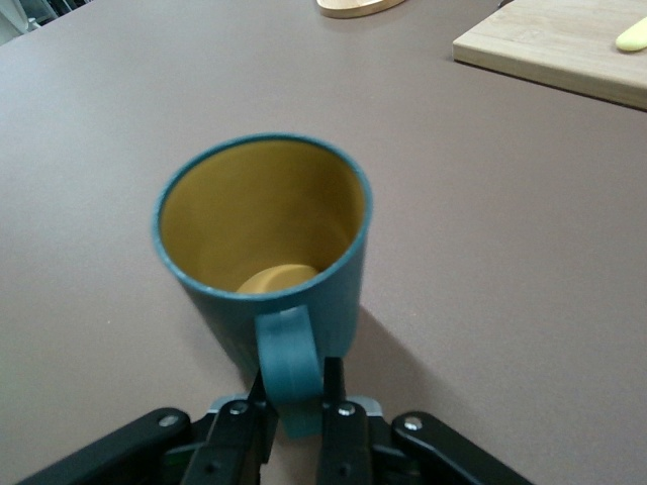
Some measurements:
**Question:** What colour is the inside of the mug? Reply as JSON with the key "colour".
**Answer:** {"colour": "yellow"}

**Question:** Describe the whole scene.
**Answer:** A mug is on a plain, flat surface, with black gripper fingers at its handle. Part of a pale wooden board shows at the top right, with a light yellow item on it. Part of another wooden object shows at the top edge.

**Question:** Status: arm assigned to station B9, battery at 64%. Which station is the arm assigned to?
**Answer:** The arm is assigned to station B9.

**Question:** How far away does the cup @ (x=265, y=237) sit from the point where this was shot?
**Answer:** About 211 mm.

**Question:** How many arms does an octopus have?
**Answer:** An octopus has eight arms.

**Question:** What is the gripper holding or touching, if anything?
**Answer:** The mug's handle

